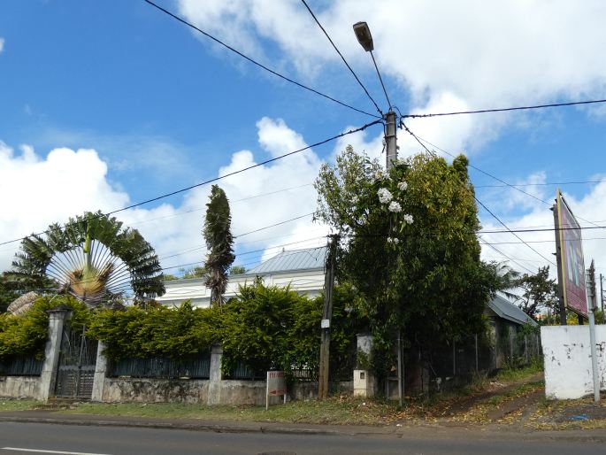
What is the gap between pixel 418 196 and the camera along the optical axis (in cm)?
1250

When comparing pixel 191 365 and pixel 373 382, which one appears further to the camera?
pixel 191 365

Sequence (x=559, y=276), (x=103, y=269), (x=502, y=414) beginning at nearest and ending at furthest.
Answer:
(x=502, y=414), (x=559, y=276), (x=103, y=269)

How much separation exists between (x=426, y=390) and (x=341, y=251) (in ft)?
15.1

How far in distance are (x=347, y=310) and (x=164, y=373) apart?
664cm

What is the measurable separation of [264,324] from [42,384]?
9.26 metres

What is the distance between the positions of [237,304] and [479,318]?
731cm

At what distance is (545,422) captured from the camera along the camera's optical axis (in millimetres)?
10742

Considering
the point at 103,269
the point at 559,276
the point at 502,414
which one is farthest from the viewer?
the point at 103,269

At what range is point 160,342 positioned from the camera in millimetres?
16406

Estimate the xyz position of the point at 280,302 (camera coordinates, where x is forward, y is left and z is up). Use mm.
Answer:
(15117, 632, -2135)

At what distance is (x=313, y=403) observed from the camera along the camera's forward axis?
13.6 metres

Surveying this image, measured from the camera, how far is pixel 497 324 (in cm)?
2414

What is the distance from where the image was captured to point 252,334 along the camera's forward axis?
49.4 feet

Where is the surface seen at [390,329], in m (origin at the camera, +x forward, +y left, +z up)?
(13.31, -2.20, -2.57)

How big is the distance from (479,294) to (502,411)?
3.44m

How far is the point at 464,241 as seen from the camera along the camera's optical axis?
12773mm

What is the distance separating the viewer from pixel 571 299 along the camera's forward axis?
47.7 ft

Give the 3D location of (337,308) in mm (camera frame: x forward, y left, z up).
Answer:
(14625, -953, -2237)

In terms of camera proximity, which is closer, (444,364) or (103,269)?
(444,364)

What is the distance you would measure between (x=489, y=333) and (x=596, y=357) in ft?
28.4

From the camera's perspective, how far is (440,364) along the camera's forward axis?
16.7 meters

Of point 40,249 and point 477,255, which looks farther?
point 40,249
